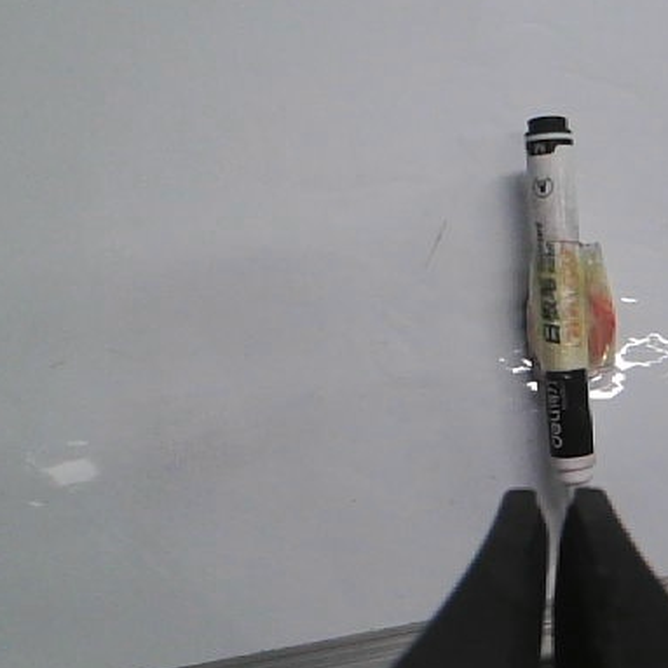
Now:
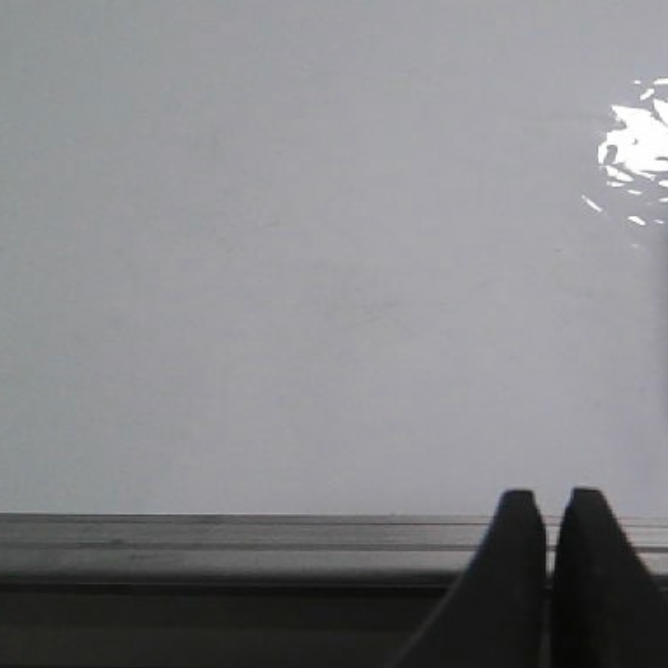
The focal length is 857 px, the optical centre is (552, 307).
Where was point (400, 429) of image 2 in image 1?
[250, 565]
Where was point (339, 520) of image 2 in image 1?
[206, 667]
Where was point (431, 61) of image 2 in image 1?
[201, 135]
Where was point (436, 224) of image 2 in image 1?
[246, 334]
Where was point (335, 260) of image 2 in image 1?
[140, 395]
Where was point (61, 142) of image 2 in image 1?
out of view
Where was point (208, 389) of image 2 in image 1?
[34, 560]
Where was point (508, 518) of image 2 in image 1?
on the gripper
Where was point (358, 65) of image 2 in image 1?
[113, 152]
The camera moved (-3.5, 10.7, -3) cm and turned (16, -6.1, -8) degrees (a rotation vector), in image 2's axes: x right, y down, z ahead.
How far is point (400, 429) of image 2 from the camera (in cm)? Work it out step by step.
Same point in image 1: (250, 565)
Lens distortion: small
Without the rotation = (250, 565) rotated by (-16, 6.1, 8) degrees = (265, 797)
Parallax in y = 797 − 429 = 368 px
Pixels from centre = 797 − 307 = 490 px
Depth = (focal length × move down − pixels from centre × move ahead) / parallax = (857 × 10.7 − 490 × (-3)) / 368 = (9169.9 − (-1470)) / 368 = 10639.9 / 368 = 28.9 cm
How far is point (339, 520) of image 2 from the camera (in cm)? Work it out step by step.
Same point in image 1: (206, 667)
Lens distortion: small
Without the rotation = (206, 667) rotated by (-16, 6.1, 8) degrees = (191, 913)
Parallax in y = 913 − 520 = 393 px
Pixels from centre = 913 − 307 = 606 px
Depth = (focal length × move down − pixels from centre × move ahead) / parallax = (857 × 10.7 − 606 × (-3)) / 393 = (9169.9 − (-1818)) / 393 = 10987.9 / 393 = 28.0 cm
